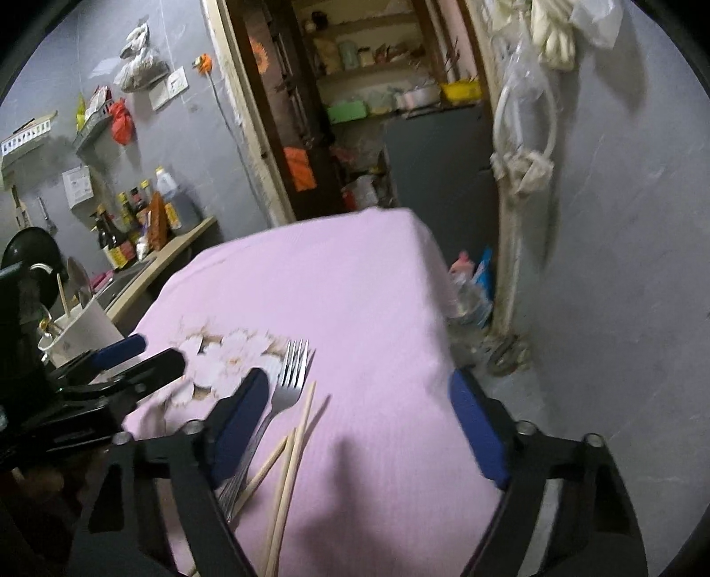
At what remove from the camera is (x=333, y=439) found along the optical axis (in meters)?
0.169

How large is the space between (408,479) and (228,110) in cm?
89.8

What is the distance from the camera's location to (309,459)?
0.518 ft

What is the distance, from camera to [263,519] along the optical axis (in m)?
0.122

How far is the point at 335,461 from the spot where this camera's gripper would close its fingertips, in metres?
0.074

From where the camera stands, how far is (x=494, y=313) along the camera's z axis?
3.262ft

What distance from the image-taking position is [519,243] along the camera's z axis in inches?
29.12

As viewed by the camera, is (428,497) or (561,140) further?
(561,140)

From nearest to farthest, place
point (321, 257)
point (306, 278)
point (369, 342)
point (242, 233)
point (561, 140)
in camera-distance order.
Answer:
point (369, 342), point (306, 278), point (321, 257), point (561, 140), point (242, 233)

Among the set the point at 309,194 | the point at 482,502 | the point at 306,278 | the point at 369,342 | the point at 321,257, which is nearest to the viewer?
the point at 482,502

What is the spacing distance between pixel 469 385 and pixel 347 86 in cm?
209.9

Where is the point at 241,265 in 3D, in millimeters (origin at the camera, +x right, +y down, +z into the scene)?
(-185, -54, 410)

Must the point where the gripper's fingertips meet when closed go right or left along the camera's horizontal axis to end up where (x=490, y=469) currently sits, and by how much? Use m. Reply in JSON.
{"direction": "right", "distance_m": 0.040}

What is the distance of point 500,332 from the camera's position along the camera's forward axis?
3.280 ft

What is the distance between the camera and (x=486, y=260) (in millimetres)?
1073

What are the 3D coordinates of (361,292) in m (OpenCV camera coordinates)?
(0.005, -0.008, 0.297)

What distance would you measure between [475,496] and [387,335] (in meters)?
0.154

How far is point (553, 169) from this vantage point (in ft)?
1.742

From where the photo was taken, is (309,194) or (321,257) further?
(309,194)

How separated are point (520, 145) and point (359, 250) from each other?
0.563 metres

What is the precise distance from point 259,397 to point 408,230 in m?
0.340

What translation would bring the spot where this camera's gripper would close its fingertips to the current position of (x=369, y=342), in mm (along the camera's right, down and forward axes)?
(10, 1, 109)

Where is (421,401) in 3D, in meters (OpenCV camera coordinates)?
(0.046, 0.072, 0.180)

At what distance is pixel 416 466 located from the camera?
0.142 m

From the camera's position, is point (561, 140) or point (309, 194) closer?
point (561, 140)

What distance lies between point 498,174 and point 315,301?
58.3 cm

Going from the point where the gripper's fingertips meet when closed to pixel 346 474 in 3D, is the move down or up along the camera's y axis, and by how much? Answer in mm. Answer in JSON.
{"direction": "down", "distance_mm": 73}
